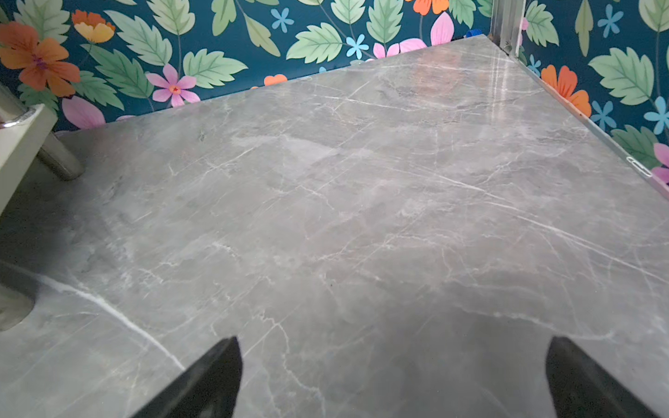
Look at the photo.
(1) Estimate the distance from the camera to the spot at pixel (54, 341). I need it in centimeters. Reply in plain English.
Solution: About 25.2 centimeters from the camera.
(2) Is the spot at pixel (312, 93) further away from the camera than the spot at pixel (400, 277)?
Solution: Yes.
(3) Tell me: the spot at pixel (58, 208) or the spot at pixel (77, 26), which is nearer the camera? Reply in plain English.
Solution: The spot at pixel (58, 208) is in front.
(4) In this picture, how far from the camera is the spot at pixel (344, 401)? I need it in centimeters. Reply in plain English.
Solution: That's 17.4 centimeters.
